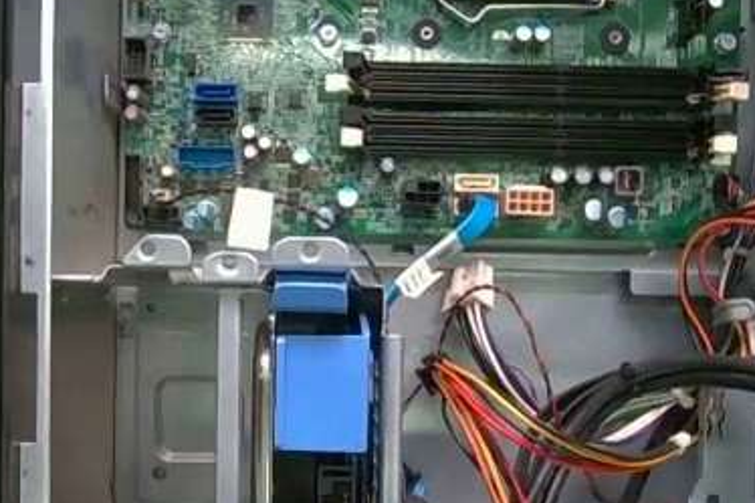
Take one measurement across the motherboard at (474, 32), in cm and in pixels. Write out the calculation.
Real span ~ 24.7 cm
Endpoints: (126, 32), (741, 32)
Span in pixels = 741 - 126 = 615 px
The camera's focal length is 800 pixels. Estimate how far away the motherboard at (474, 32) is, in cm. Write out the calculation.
Distance from the camera = focal length * real span / span in pixels = 800 * 24.7 / 615 = 32.1 cm
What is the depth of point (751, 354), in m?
0.292
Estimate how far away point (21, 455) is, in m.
0.171
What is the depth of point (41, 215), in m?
0.170
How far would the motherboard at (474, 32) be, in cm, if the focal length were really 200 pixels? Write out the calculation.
Distance from the camera = focal length * real span / span in pixels = 200 * 24.7 / 615 = 8.0 cm
